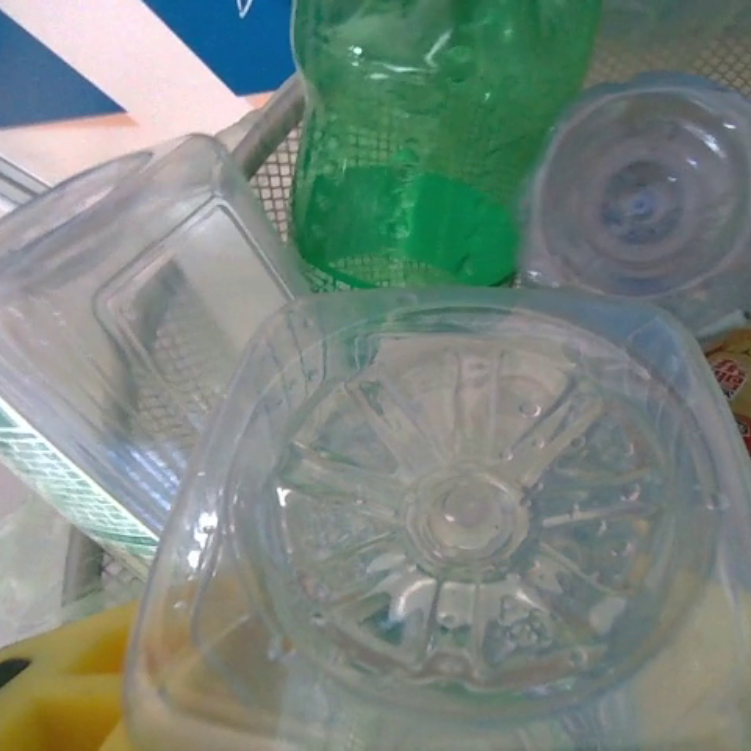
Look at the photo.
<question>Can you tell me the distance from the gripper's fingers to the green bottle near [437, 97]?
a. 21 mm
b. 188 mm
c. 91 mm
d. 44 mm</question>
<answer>c</answer>
